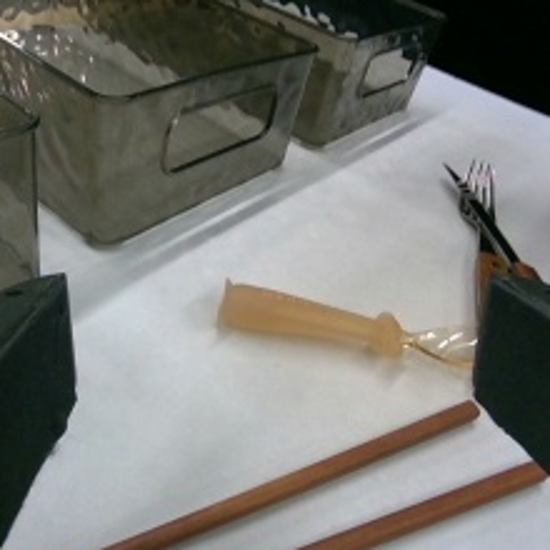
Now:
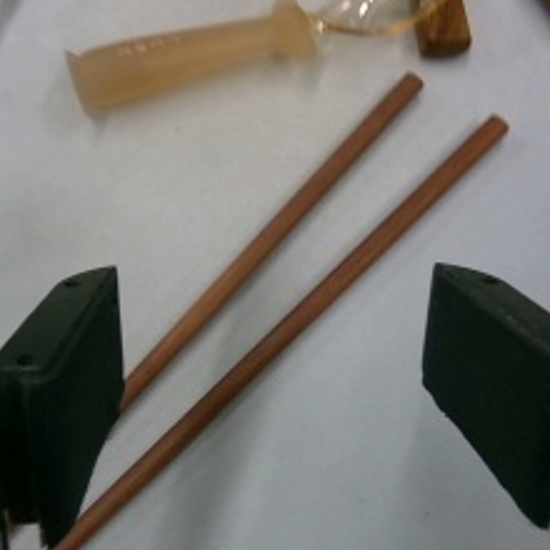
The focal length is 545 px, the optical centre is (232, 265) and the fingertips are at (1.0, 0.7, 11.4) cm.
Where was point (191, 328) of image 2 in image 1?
[236, 509]
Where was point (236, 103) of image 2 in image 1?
[329, 365]
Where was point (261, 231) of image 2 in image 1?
[319, 463]
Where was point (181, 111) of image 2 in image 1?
[286, 352]
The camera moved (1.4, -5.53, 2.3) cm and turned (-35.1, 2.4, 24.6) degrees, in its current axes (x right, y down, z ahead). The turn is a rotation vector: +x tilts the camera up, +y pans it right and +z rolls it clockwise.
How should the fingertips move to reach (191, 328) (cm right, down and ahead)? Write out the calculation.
In image 1: (236, 509)
Lens distortion: small
With the camera's turn undone = (236, 509) rotated by (35.1, -2.4, -24.6) degrees = (238, 152)
Disparity in y = 152 - 328 = -176 px
Pixels from centre = 152 - 265 = -113 px
Depth = (focal length · move down - pixels from centre · move ahead) / disparity = (545 · (-5.53) - (-113) · 2.3) / (-176) = (-3013.85 - (-259.9)) / (-176) = -2753.95 / (-176) = 15.6 cm
Right of the camera = (x - centre x) · depth / focal length = (191 - 232) · 15.6 / 545 = -1.2 cm
Down from the camera = (y - centre y) · depth / focal length = (328 - 265) · 15.6 / 545 = 1.8 cm
From the fingertips = (right, down, depth) - fingertips = (-1.2, 1.8, 15.6) - (1.0, 0.7, 11.4) = (-2.2, 1.1, 4.2) cm
Would closing now pinch that exact spot? no
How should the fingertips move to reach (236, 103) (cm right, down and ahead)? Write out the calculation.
In image 1: (329, 365)
Lens distortion: small
With the camera's turn undone = (329, 365) rotated by (35.1, -2.4, -24.6) degrees = (273, -26)
Disparity in y = -26 - 103 = -129 px
Pixels from centre = -26 - 265 = -291 px
Depth = (focal length · move down - pixels from centre · move ahead) / disparity = (545 · (-5.53) - (-291) · 2.3) / (-129) = (-3013.85 - (-669.3)) / (-129) = -2344.55 / (-129) = 18.2 cm
Right of the camera = (x - centre x) · depth / focal length = (236 - 232) · 18.2 / 545 = 0.1 cm
Down from the camera = (y - centre y) · depth / focal length = (103 - 265) · 18.2 / 545 = -5.4 cm
From the fingertips = (right, down, depth) - fingertips = (0.1, -5.4, 18.2) - (1.0, 0.7, 11.4) = (-0.9, -6.1, 6.8) cm
Would closing now pinch that exact spot? no
